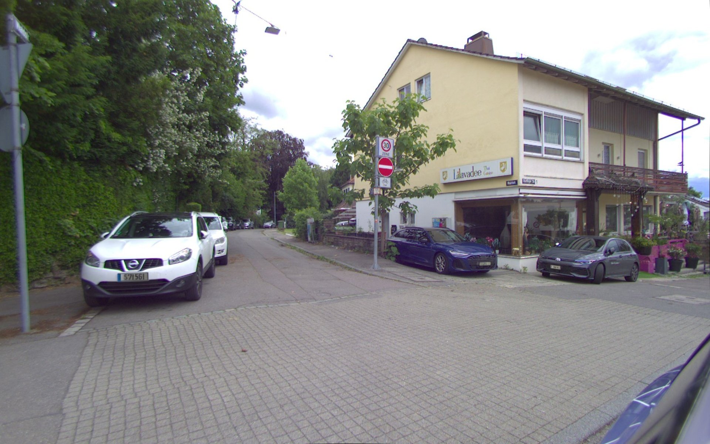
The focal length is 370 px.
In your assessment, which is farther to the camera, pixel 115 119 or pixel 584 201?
pixel 584 201

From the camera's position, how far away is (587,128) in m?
17.6

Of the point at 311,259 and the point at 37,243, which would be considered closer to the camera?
the point at 37,243

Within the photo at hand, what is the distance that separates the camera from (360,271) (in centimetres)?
1086

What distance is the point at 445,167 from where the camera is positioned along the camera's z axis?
617 inches

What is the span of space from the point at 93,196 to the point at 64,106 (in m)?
2.51

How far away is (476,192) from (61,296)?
13.2 meters

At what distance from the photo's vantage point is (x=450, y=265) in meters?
11.2

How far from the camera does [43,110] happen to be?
636 cm

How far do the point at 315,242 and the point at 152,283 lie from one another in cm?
1430

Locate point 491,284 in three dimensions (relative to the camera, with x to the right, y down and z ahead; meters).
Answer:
(3.66, 1.67, 9.53)

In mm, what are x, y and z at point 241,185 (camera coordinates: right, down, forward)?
(-16006, -4602, 53875)

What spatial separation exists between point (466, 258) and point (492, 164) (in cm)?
442

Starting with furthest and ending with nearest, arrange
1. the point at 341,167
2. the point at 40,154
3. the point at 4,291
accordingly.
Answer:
the point at 341,167, the point at 40,154, the point at 4,291

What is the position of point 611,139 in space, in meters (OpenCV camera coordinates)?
(13.31, -3.86, 18.73)

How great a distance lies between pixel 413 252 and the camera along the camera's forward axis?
13117 millimetres

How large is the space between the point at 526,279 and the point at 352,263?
17.2ft

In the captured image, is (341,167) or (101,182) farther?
(341,167)

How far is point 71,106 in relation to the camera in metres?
6.84

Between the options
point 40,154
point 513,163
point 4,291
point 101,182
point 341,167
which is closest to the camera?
point 4,291

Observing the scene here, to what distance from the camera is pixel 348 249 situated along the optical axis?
16.1 meters

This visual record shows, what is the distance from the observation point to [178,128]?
1432cm

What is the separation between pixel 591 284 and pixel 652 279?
17.7ft
